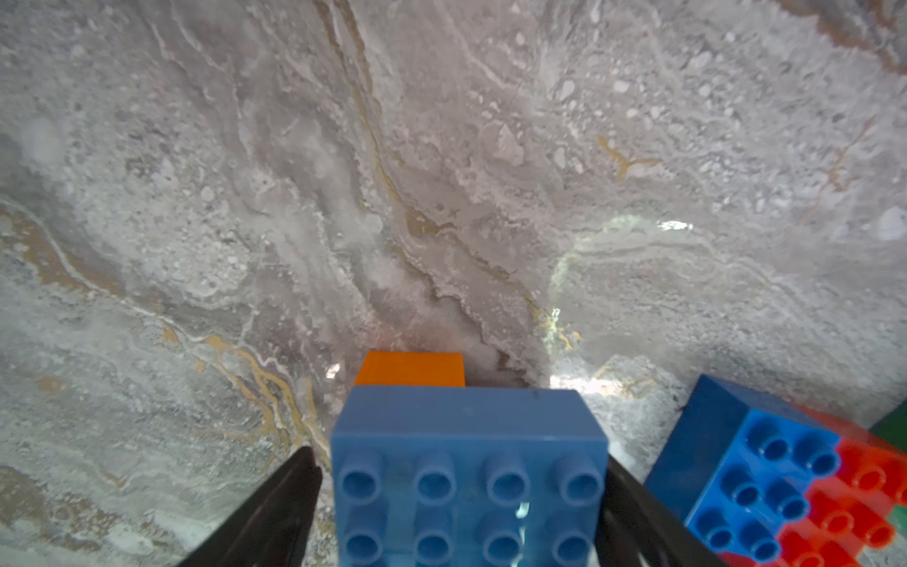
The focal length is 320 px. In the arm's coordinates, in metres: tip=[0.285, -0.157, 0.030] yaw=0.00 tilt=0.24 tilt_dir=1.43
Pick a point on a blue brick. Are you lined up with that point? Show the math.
Blue brick: pixel (468, 442)
Where the gripper would land: (450, 458)
Error right in the image ≈ 0.004 m
Error up in the image ≈ 0.018 m
Image right, in the arm's axes = (cos(yaw), sin(yaw)) = (cos(0.00), sin(0.00)) = (1.000, 0.000)
Image up, in the arm's axes = (-sin(yaw), cos(yaw)) = (0.000, 1.000)
Move = error right * image right + error up * image up = 0.004 * (1.000, 0.000) + 0.018 * (0.000, 1.000) = (0.004, 0.018) m
New position = tip + move = (0.285, -0.157) + (0.004, 0.018) = (0.289, -0.139) m
Distance to move = sqrt(0.004^2 + 0.018^2) = 0.018 m
Lined up (within 0.02 m)? 0.018 < 0.02, so yes
